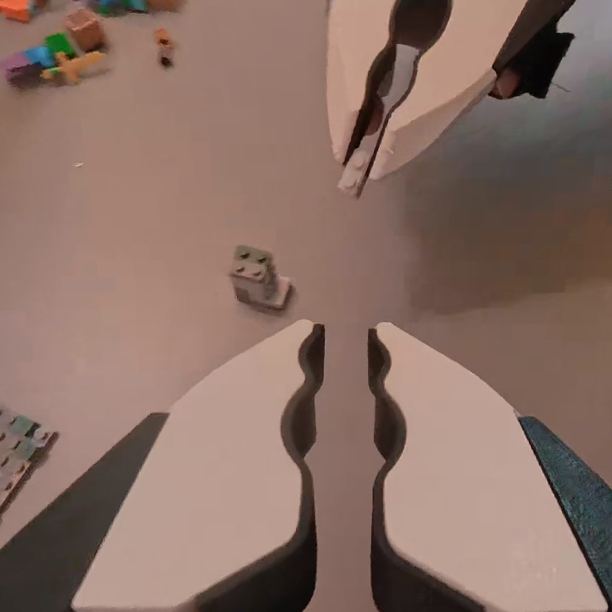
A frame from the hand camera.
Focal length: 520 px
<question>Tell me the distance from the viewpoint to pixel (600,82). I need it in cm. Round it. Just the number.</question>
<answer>34</answer>
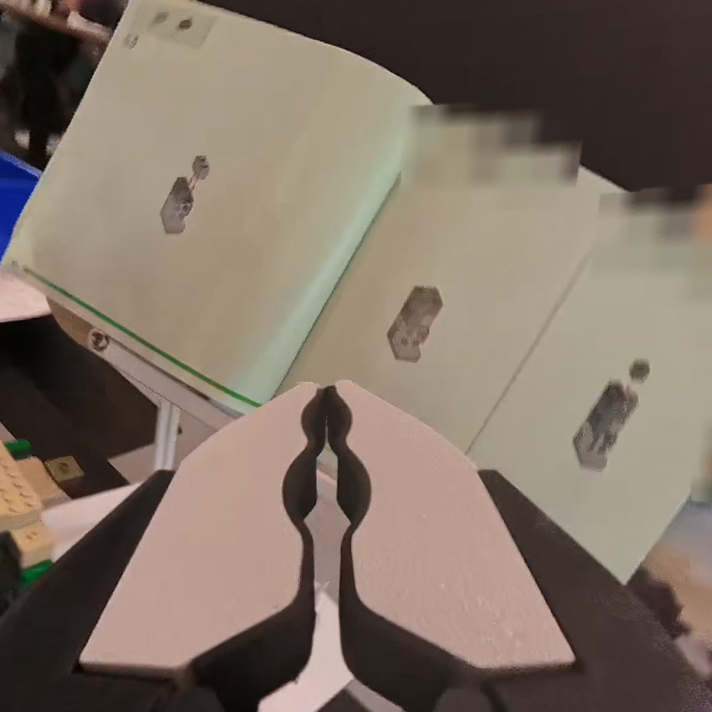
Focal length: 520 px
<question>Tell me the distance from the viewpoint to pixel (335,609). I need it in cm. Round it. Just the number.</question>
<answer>38</answer>
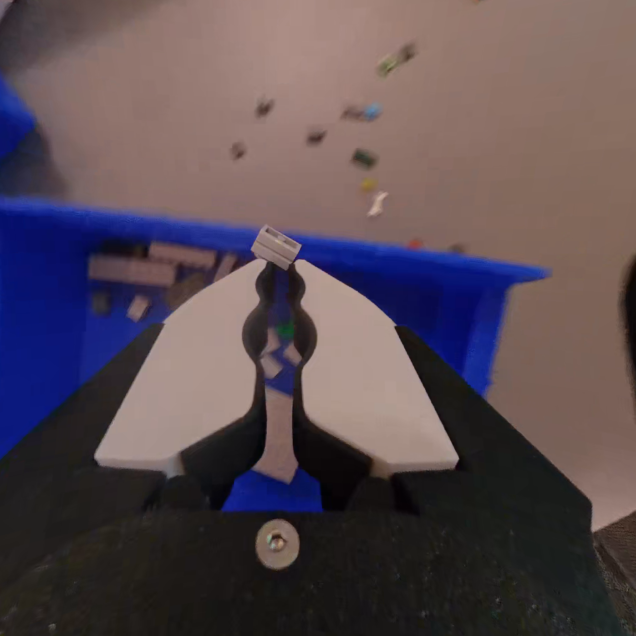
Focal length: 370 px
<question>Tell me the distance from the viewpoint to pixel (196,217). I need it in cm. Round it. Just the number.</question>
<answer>26</answer>
